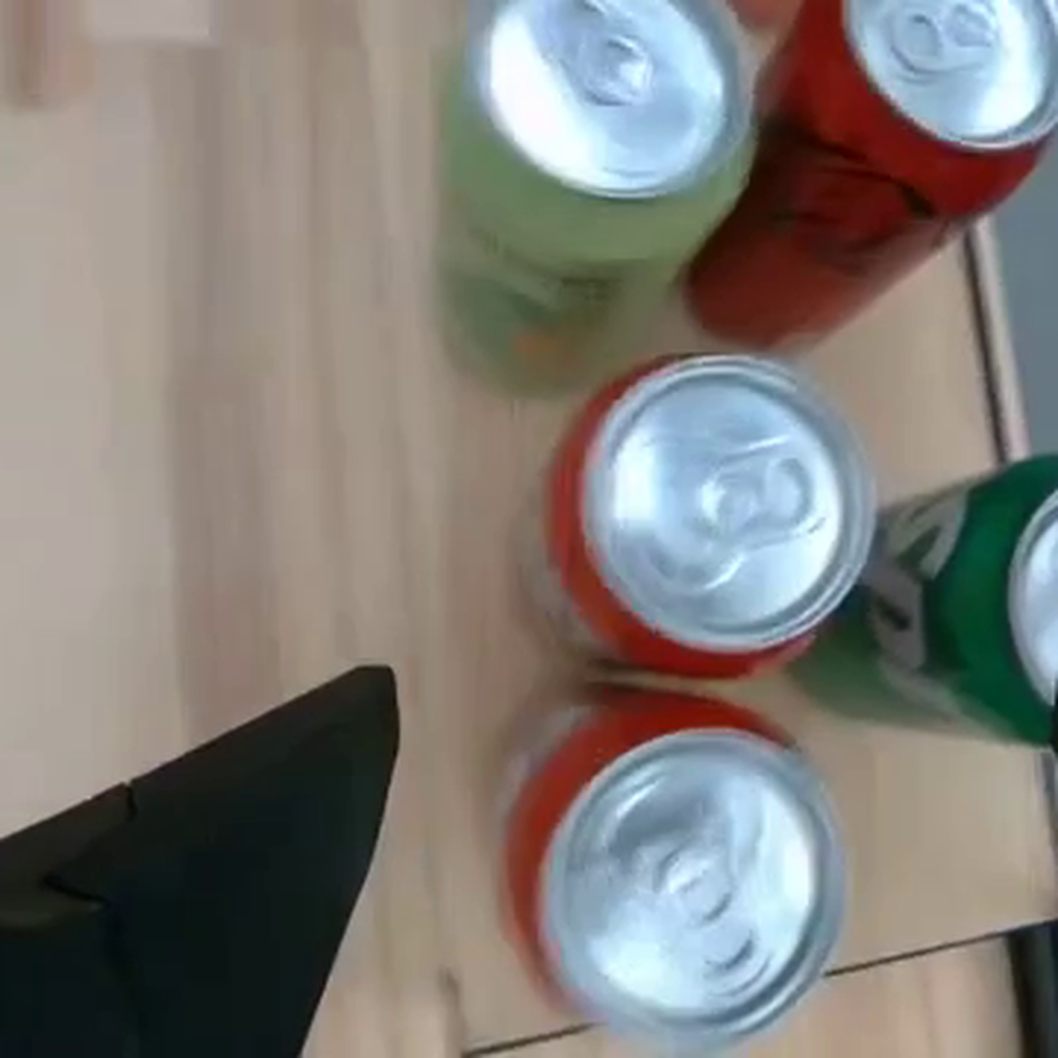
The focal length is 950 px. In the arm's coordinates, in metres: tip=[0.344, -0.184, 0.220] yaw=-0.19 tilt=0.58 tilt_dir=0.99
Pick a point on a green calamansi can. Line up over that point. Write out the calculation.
Green calamansi can: at (601, 92)
Where the gripper would land: (605, 699)
Error right in the picture ≈ -0.007 m
Error up in the picture ≈ 0.113 m
Picture right, in the arm's axes = (cos(yaw), sin(yaw)) = (cos(-0.19), sin(-0.19)) = (0.982, -0.189)
Picture up, in the arm's axes = (-sin(yaw), cos(yaw)) = (0.189, 0.982)
Move = error right × picture right + error up × picture up = -0.007 × (0.982, -0.189) + 0.113 × (0.189, 0.982) = (0.014, 0.112) m
New position = tip + move = (0.344, -0.184) + (0.014, 0.112) = (0.358, -0.072) m
Distance to move = √(0.014² + 0.112²) = 0.113 m
Lined up to begin with (within 0.02 m)? 0.113 ≥ 0.02, so no
